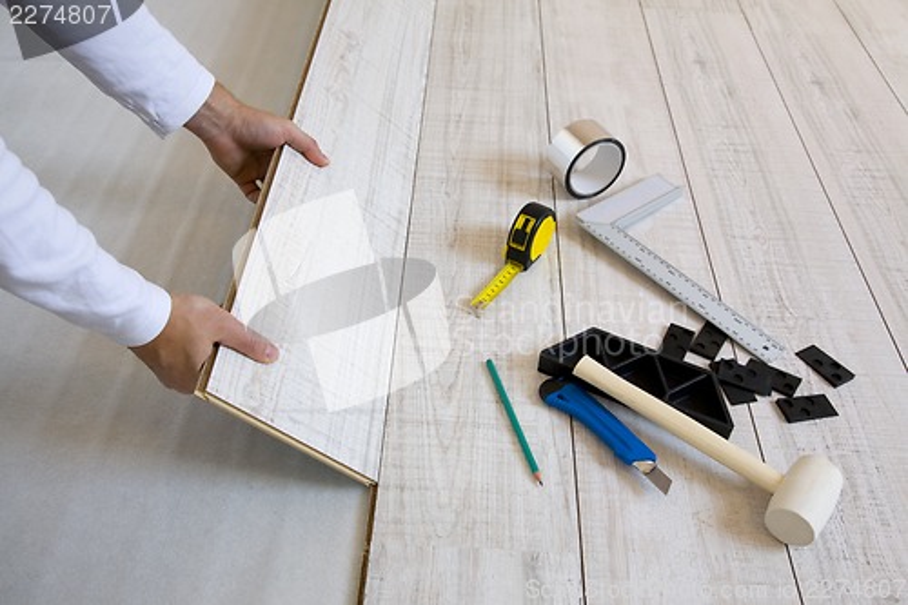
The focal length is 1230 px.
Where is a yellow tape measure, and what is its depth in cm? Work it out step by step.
Position in the image: (520, 249)
Edge pixels: (480, 309), (549, 208)
Span in pixels = sqrt((549 - 480)^2 + (309 - 208)^2) = 122 px
Real span ≈ 15.0 cm
Depth = focal length * real span / span in pixels = 1230 * 15.0 / 122 = 151.2 cm
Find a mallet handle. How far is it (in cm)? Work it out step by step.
Position in the image: (680, 424)
Edge pixels: (578, 362), (779, 484)
Span in pixels = sqrt((779 - 578)^2 + (484 - 362)^2) = 235 px
Real span ≈ 25.4 cm
Depth = focal length * real span / span in pixels = 1230 * 25.4 / 235 = 132.9 cm
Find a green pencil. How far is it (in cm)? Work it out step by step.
Position in the image: (514, 422)
Edge pixels: (487, 360), (542, 484)
Span in pixels = sqrt((542 - 487)^2 + (484 - 360)^2) = 136 px
Real span ≈ 14.8 cm
Depth = focal length * real span / span in pixels = 1230 * 14.8 / 136 = 133.9 cm
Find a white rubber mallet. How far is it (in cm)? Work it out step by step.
Position in the image: (787, 489)
Edge pixels: (578, 362), (830, 515)
Span in pixels = sqrt((830 - 578)^2 + (515 - 362)^2) = 295 px
Real span ≈ 30.6 cm
Depth = focal length * real span / span in pixels = 1230 * 30.6 / 295 = 127.6 cm
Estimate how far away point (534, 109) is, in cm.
179.0
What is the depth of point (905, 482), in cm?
134.8
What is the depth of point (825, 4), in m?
2.119
